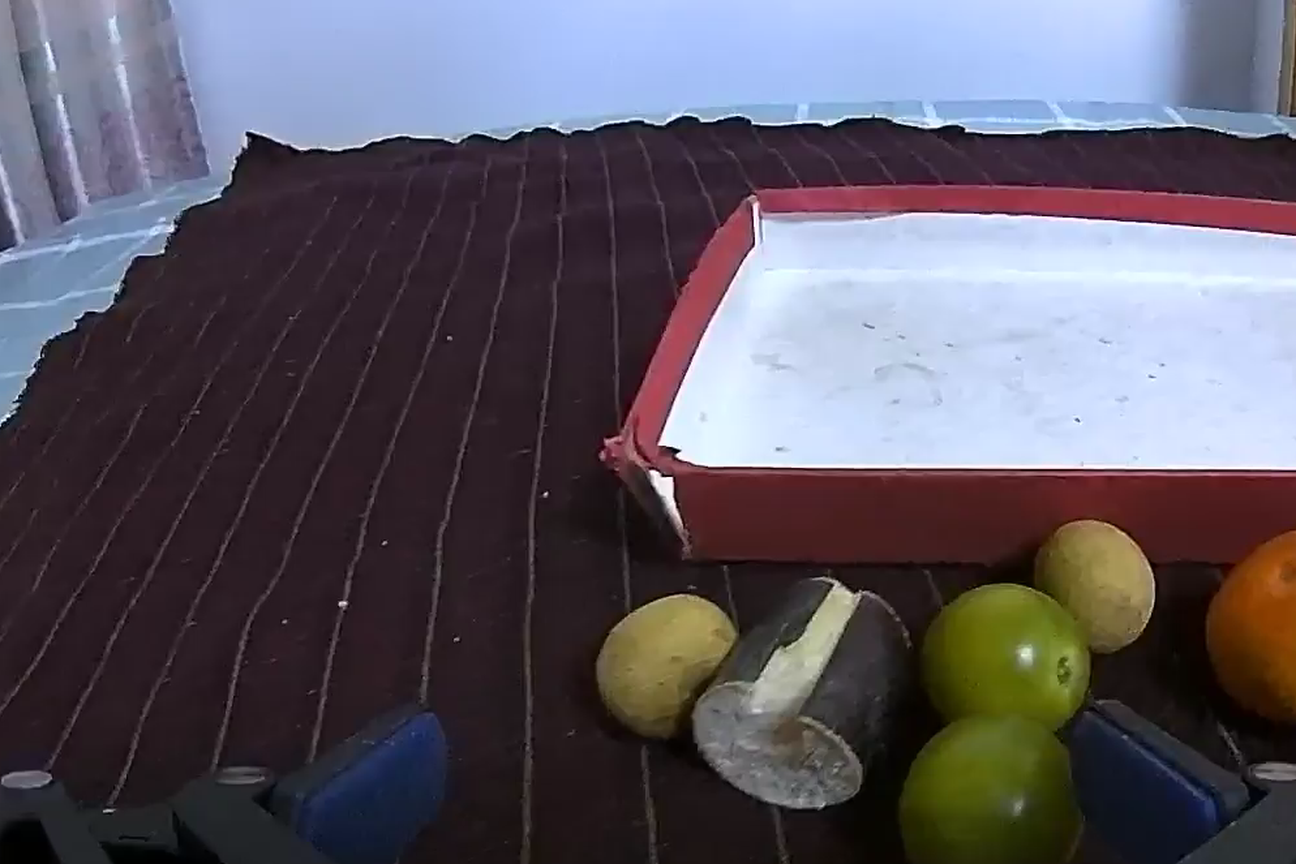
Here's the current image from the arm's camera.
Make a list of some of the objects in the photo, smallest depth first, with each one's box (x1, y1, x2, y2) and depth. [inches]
1. dark cut vegetable piece: [692, 577, 913, 809]; 6.6 in
2. green tomato: [920, 584, 1091, 732]; 6.9 in

